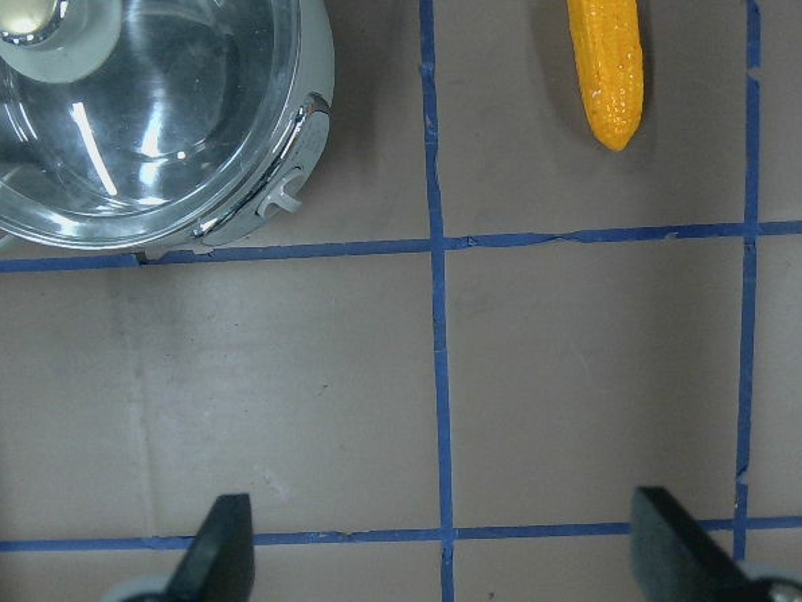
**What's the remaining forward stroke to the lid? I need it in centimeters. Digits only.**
25.2

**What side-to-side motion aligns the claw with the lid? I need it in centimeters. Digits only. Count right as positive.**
-18.2

